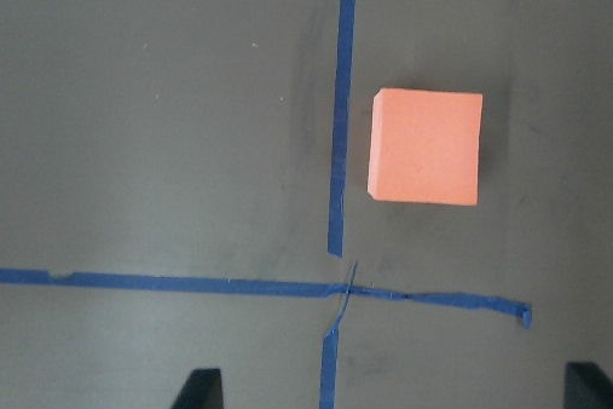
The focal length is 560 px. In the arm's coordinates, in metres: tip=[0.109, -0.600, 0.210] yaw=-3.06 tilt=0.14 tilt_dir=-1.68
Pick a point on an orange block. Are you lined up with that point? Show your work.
Orange block: at (424, 144)
Going straight down, the gripper lands at: (359, 267)
Error right in the picture ≈ 0.035 m
Error up in the picture ≈ 0.077 m
Picture right, in the arm's axes = (cos(yaw), sin(yaw)) = (cos(-3.06), sin(-3.06)) = (-0.997, -0.082)
Picture up, in the arm's axes = (-sin(yaw), cos(yaw)) = (0.082, -0.997)
Move = error right × picture right + error up × picture up = 0.035 × (-0.997, -0.082) + 0.077 × (0.082, -0.997) = (-0.029, -0.080) m
Target = tip + move = (0.109, -0.600) + (-0.029, -0.080) = (0.080, -0.680) m
Distance to move = √((-0.029)² + (-0.080)²) = 0.085 m
Lined up (within 0.02 m)? 0.085 ≥ 0.02, so no
